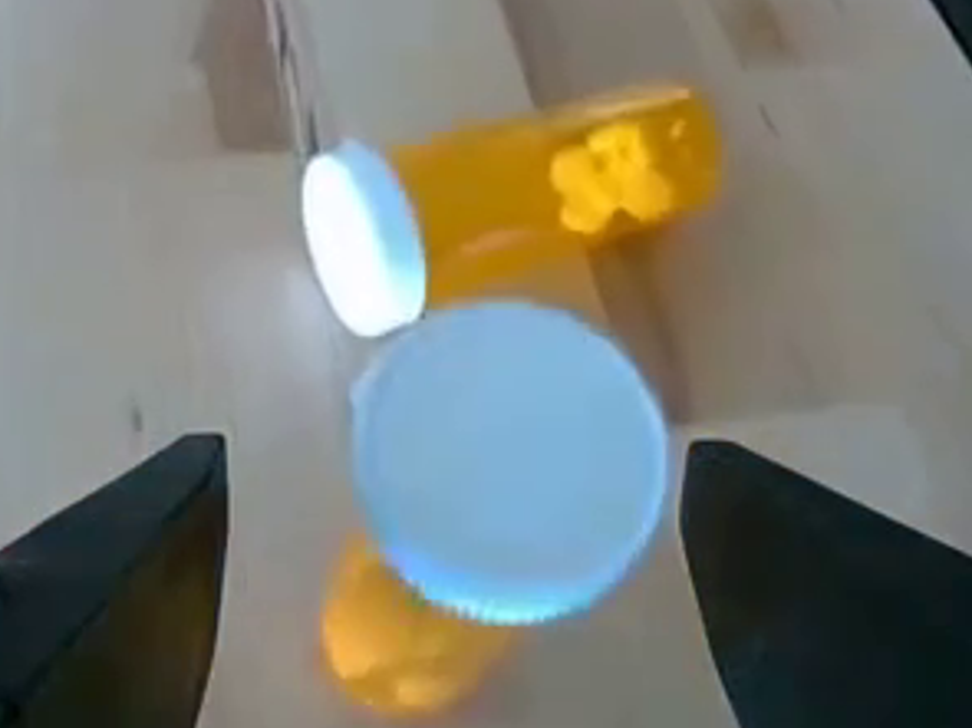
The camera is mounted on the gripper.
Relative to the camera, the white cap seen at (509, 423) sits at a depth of eight centimetres.
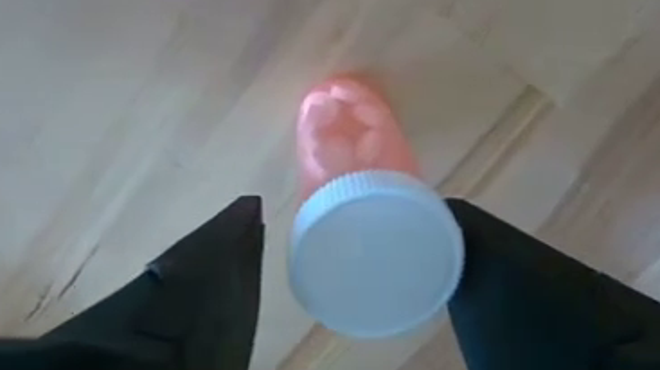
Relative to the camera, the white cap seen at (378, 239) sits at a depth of eight centimetres.
